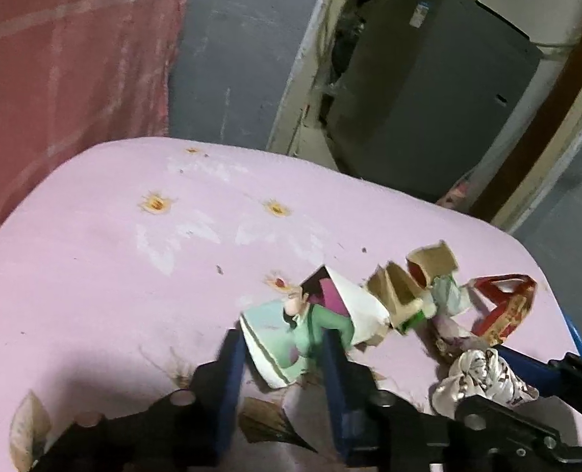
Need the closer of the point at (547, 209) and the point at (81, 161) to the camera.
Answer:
point at (81, 161)
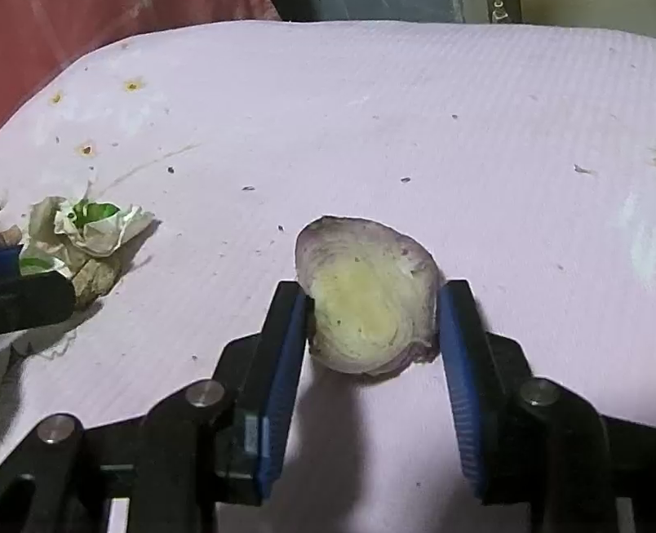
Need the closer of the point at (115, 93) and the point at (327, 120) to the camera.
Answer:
point at (327, 120)
